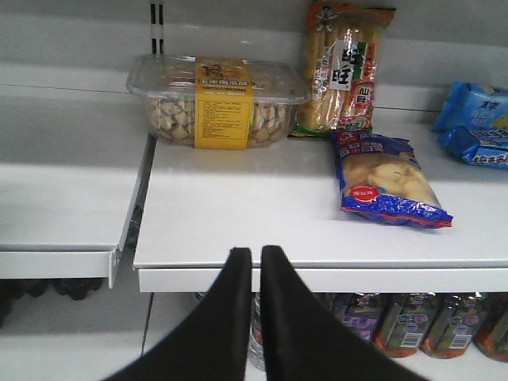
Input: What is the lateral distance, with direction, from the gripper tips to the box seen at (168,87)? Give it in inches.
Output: 4.0 inches left
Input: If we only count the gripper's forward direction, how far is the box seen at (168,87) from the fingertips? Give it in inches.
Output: Roughly 16.1 inches
